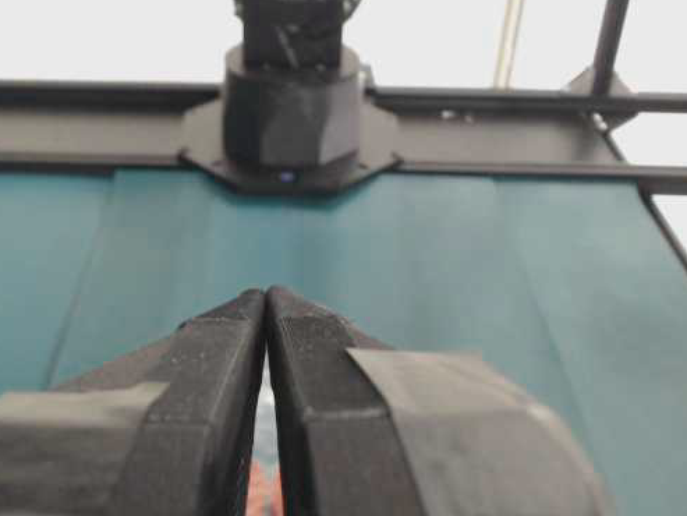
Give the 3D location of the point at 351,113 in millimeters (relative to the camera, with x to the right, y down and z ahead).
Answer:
(7, -131, 810)

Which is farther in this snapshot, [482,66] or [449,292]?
[482,66]

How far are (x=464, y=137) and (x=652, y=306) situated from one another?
1.034ft

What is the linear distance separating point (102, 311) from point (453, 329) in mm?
247

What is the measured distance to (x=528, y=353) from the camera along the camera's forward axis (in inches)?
23.78

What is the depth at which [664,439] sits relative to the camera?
0.539 metres

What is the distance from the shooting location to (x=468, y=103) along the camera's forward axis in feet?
3.237

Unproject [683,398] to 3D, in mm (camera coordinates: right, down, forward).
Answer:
(216, 89, 575)

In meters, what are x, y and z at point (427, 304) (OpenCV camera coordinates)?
(0.060, 0.034, 0.647)

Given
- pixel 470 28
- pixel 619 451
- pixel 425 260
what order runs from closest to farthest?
1. pixel 619 451
2. pixel 425 260
3. pixel 470 28

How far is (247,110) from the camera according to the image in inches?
30.83

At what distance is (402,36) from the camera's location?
4.933 ft

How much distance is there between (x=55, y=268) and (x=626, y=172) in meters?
0.523

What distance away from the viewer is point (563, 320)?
2.104 feet

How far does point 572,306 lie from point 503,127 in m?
0.334

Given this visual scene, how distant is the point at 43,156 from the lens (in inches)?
32.21

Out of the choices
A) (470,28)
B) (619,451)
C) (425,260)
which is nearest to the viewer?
(619,451)

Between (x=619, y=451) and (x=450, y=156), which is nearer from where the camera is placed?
(x=619, y=451)

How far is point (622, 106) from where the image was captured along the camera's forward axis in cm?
100.2

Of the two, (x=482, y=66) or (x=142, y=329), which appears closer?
(x=142, y=329)

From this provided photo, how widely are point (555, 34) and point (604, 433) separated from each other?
1105mm

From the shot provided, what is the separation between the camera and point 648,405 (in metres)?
0.567

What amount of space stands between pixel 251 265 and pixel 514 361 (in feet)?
0.698
